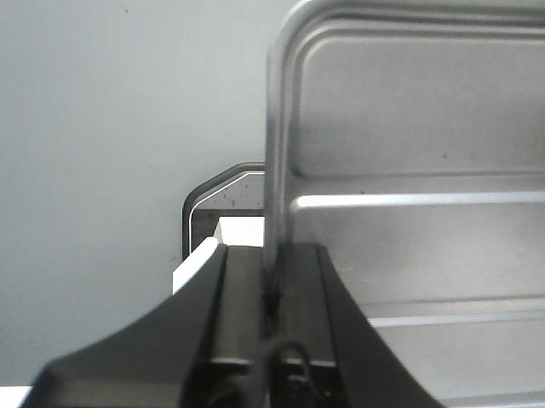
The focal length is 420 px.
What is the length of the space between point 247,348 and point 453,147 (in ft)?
0.263

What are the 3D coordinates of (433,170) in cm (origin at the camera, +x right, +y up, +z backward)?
(4.9, 0.4, -12.3)

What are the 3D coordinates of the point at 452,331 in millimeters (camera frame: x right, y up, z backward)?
(66, -51, -147)

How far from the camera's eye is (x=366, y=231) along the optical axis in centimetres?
12.8

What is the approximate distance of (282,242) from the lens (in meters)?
0.120

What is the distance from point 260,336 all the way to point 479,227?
0.271 ft

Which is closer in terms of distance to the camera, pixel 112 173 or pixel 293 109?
pixel 293 109

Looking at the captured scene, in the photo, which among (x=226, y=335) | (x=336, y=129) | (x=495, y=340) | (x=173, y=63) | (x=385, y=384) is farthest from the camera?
(x=173, y=63)

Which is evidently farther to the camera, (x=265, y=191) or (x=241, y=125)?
(x=241, y=125)

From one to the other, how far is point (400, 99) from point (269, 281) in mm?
59

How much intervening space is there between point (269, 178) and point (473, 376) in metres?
0.116

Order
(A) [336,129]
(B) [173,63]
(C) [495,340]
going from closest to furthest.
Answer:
(A) [336,129] → (C) [495,340] → (B) [173,63]

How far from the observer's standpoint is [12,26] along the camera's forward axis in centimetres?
110.5

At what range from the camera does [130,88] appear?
0.893m

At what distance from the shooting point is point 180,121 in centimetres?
90.4

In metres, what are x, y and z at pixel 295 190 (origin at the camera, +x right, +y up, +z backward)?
(0.009, -0.002, -0.119)

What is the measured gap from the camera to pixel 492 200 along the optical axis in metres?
0.128

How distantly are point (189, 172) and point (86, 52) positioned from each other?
0.425 meters

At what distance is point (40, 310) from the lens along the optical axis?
104.0cm

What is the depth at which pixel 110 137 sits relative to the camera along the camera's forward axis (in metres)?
0.884

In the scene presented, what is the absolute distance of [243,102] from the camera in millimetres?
968

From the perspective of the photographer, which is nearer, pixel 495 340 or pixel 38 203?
pixel 495 340

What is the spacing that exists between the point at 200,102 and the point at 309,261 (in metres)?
0.838
